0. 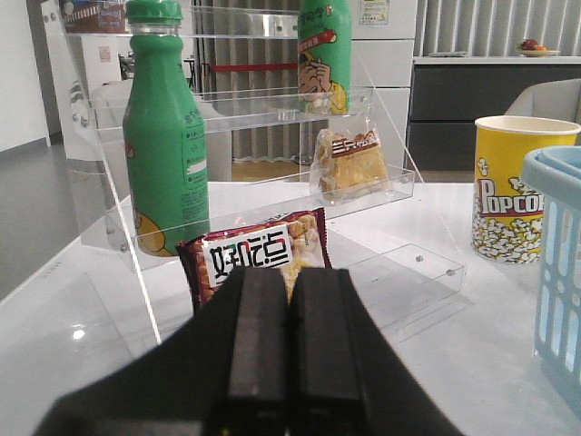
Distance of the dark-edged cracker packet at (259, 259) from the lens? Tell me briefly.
Around 14.8 inches.
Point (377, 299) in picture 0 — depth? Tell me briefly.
19.9 inches.
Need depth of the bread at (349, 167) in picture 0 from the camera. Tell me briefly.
It's roughly 19.5 inches from the lens.
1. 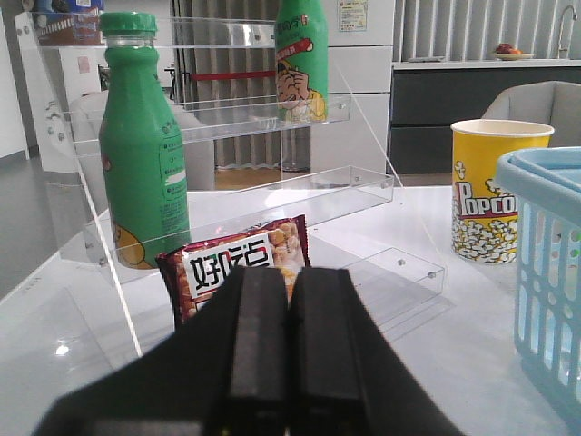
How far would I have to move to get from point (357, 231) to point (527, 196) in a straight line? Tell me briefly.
Around 16.1 inches, point to point.
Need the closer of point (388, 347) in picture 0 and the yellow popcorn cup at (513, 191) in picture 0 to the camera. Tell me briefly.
I'd say point (388, 347) in picture 0.
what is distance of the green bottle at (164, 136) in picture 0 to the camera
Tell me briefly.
It's roughly 13.9 inches from the lens.
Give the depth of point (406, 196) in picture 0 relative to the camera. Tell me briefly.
Somewhere near 21.4 inches.
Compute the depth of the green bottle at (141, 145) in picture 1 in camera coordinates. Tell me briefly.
The green bottle at (141, 145) in picture 1 sits about 13.8 inches away.
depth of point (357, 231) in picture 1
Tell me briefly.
Looks like 28.4 inches.
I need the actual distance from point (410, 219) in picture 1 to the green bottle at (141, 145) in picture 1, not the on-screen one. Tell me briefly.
21.0 inches or so.
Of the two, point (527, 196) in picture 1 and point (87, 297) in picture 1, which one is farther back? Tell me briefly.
Probably point (87, 297) in picture 1.
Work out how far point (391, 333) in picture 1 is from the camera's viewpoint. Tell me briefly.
Approximately 18.0 inches.
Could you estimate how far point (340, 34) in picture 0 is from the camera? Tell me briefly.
20.3 inches from the camera.
